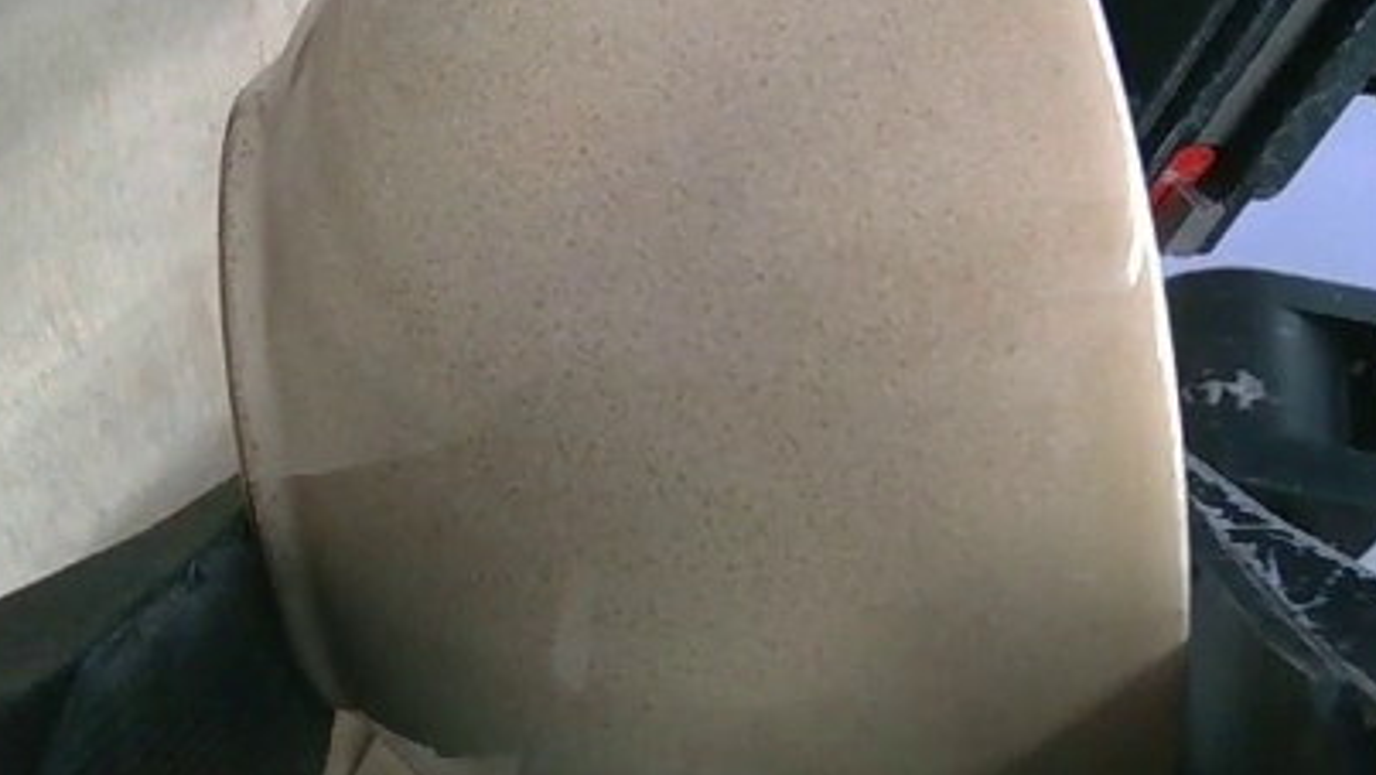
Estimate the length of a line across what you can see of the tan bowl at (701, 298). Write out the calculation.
Actual span ~ 6.4 cm
Opposite edges: (233, 393), (1157, 272)
Span in the image = sqrt((1157 - 233)**2 + (393 - 272)**2) = 932 px
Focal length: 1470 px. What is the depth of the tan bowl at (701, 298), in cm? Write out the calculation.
Depth = focal length * actual span / span in the image = 1470 * 6.4 / 932 = 10.1 cm
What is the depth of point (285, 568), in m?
0.109
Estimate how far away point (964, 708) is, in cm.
9.3
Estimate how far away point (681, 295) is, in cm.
9.3
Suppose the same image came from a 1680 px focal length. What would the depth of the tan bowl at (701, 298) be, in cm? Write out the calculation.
Depth = focal length * actual span / span in the image = 1680 * 6.4 / 932 = 11.5 cm
